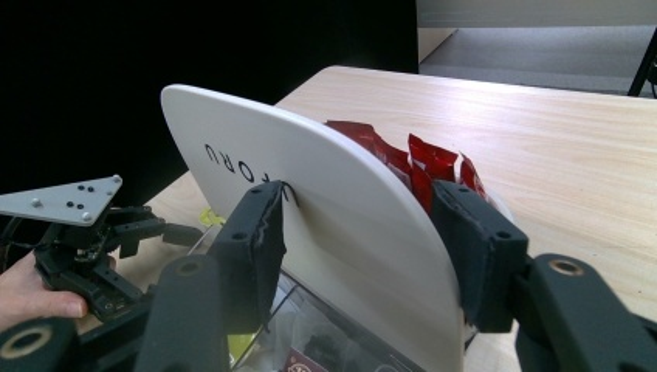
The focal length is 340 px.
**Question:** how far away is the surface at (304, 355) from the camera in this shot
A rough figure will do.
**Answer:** 6 in

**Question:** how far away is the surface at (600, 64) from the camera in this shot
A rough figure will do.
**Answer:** 54 in

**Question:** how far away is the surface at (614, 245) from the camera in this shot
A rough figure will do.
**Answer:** 10 in

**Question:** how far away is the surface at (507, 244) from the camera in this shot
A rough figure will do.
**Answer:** 3 in

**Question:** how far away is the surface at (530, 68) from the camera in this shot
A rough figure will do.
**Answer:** 59 in

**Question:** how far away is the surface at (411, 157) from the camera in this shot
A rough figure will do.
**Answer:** 6 in

